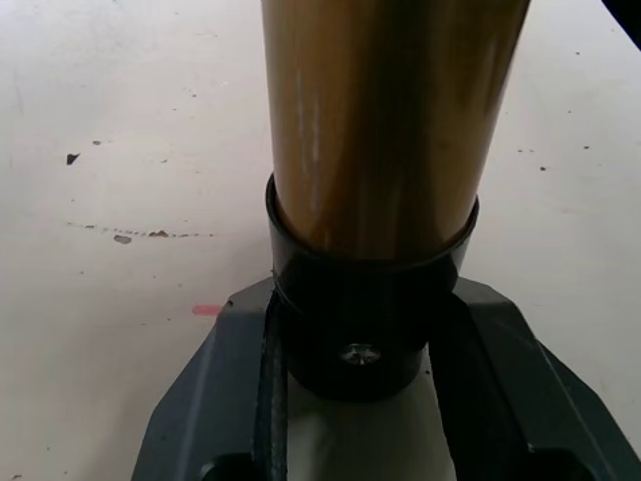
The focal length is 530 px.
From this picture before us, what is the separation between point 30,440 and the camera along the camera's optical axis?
0.08m

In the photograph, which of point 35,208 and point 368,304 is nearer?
point 368,304

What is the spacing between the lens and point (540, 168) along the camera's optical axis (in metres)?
0.13

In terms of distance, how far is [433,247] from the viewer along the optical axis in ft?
0.22

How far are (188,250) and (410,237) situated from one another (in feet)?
0.19

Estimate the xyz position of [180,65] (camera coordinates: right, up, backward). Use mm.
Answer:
(-41, 52, -155)

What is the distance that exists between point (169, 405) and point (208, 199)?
6.2 centimetres

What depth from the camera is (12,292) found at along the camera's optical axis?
10.0cm

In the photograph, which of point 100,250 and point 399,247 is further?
point 100,250

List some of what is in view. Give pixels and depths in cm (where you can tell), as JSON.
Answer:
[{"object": "black end cap", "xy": [358, 320], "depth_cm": 7.4}, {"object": "bronze barrel", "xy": [391, 65]}]

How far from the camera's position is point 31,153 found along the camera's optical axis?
5.02 inches

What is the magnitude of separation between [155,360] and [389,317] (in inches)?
1.69

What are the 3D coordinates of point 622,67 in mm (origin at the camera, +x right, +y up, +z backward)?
(92, 53, -162)

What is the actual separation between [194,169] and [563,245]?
84 millimetres

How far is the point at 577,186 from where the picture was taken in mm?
125

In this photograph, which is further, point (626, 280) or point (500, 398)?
point (626, 280)

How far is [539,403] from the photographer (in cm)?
6.1

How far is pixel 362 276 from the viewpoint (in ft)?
0.22
